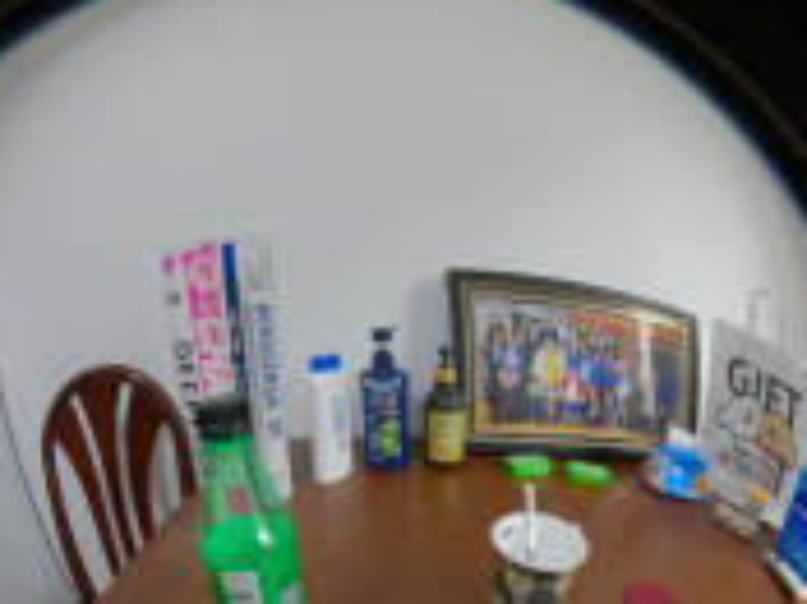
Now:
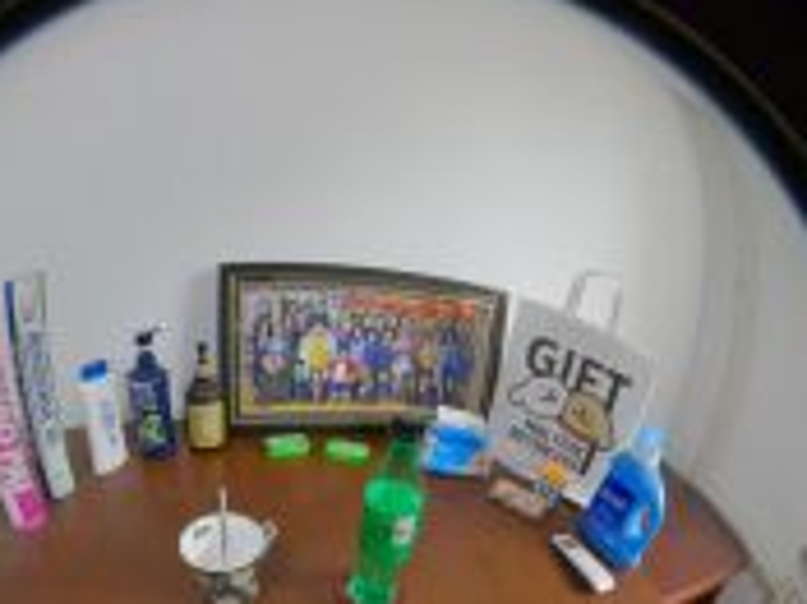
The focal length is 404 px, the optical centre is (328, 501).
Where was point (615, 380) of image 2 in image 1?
[792, 397]
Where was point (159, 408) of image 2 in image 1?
[397, 412]
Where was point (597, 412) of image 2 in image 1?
[783, 430]
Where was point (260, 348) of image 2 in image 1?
[495, 361]
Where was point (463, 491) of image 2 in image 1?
[690, 514]
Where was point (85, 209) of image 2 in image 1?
[285, 203]
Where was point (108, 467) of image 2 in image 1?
[333, 476]
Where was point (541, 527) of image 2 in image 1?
[754, 547]
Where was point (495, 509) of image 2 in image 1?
[720, 531]
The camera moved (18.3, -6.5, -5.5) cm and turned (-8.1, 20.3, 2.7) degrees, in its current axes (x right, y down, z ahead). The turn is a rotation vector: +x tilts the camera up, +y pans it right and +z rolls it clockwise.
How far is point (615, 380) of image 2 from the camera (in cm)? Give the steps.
Match in image 1: (792, 397)
Lens distortion: too large to triangulate
Estimated depth ≈ 56.3 cm
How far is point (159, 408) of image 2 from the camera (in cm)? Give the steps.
Match in image 1: (397, 412)
Lens distortion: too large to triangulate
Estimated depth ≈ 66.7 cm
